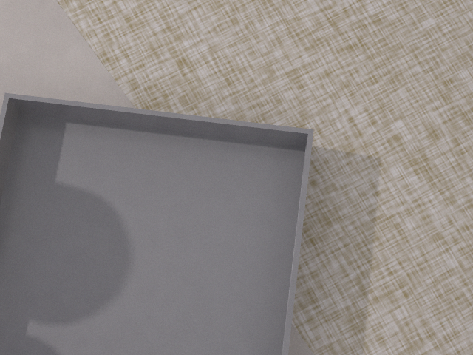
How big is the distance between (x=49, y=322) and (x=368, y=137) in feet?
0.71

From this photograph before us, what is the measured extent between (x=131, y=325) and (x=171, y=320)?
2.3 centimetres

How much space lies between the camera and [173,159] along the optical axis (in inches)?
22.17

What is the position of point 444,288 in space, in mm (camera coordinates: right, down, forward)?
(119, 63, 543)

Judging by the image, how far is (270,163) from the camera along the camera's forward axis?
562mm

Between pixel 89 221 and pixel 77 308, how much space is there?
0.05 m

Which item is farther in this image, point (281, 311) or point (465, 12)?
point (465, 12)

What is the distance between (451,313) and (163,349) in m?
0.16

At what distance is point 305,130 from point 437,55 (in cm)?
10.6

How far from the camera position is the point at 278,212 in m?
0.55

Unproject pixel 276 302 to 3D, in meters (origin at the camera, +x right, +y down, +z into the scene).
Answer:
(0.023, 0.071, 0.538)

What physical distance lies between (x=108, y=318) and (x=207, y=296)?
0.06m

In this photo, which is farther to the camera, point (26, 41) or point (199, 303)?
point (26, 41)

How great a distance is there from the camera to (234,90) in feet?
1.90

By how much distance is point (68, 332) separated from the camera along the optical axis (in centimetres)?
53.5

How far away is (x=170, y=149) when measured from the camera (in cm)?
56.5

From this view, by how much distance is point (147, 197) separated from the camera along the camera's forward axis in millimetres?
557

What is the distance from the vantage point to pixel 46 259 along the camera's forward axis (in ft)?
1.79

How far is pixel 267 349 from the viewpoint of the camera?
531 millimetres

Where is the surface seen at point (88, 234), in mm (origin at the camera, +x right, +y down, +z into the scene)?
(-86, 33, 551)
